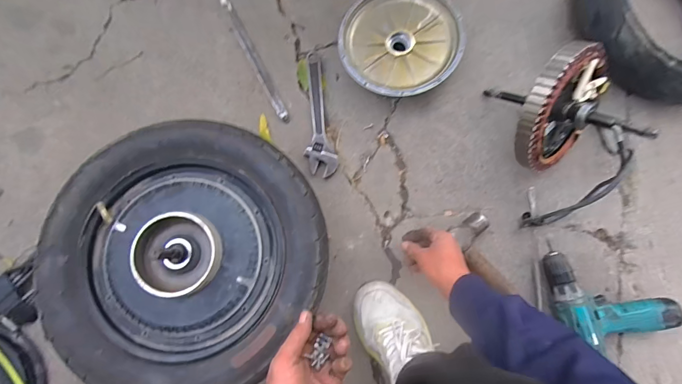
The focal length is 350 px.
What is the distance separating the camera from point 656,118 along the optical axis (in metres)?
0.69

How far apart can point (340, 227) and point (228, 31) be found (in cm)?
44.3

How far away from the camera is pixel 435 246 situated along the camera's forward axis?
0.55 metres

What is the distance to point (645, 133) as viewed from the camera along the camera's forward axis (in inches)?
20.09

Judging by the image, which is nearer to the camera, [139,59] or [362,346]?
[362,346]

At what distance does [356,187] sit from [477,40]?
0.38 meters

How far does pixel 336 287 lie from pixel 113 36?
64.8cm

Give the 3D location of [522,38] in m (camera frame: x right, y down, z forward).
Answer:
(0.352, -0.298, 0.699)

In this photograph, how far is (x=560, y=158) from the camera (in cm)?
63.9

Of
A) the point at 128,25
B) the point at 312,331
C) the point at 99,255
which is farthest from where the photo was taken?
the point at 128,25

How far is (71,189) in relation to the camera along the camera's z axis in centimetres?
45.6

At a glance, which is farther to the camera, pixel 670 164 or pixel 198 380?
pixel 670 164

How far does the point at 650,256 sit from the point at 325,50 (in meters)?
0.71

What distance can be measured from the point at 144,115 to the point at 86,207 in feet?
0.91

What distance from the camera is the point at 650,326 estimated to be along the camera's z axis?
1.933ft

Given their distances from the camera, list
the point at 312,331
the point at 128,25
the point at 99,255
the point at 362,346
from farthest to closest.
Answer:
the point at 128,25 > the point at 362,346 > the point at 99,255 > the point at 312,331

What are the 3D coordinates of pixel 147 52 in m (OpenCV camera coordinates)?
(-0.386, -0.277, 0.686)

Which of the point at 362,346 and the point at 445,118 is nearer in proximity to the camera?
the point at 362,346

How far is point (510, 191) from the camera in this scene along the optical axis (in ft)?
2.17

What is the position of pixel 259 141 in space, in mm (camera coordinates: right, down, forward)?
(-116, -72, 498)

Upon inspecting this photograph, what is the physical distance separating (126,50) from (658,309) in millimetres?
1054

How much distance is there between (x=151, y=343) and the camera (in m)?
0.45

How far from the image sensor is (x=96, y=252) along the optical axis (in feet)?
1.52
